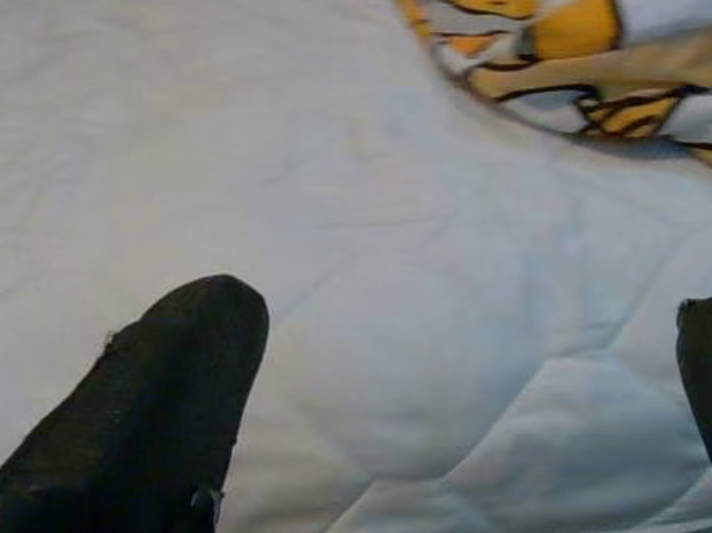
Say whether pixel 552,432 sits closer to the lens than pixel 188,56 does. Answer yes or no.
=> Yes
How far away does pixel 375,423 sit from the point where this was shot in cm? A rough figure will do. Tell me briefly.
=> The camera sees pixel 375,423 at a depth of 33 cm.
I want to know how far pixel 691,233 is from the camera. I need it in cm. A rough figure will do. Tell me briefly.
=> Along the camera's viewing axis, pixel 691,233 is 35 cm out.
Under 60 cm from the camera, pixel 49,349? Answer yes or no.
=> Yes
